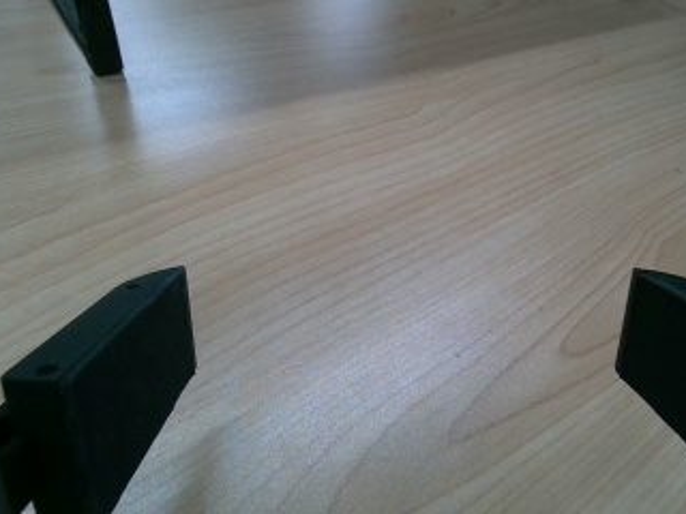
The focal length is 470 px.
Taking 2 inches as the threshold, is the point at (513, 448) beyond it from the camera?
Answer: yes
How far away does the point at (654, 118) sit from the point where this was shot?
Answer: About 10.8 inches.
How far apart, point to point, are the point at (256, 247) and the point at (524, 200)?
Answer: Around 4.9 inches, point to point.
From this vantage point, how far off is the point at (502, 491)?
Answer: Roughly 5.0 inches.
Answer this for the image: the point at (524, 200) closer to the camera than the point at (256, 247)?
Answer: no
Depth of the point at (594, 76) from the viewer?
Answer: Maybe 11.9 inches.
Compute the depth of the point at (384, 399) in camera coordinates.
Answer: Looks like 5.6 inches.
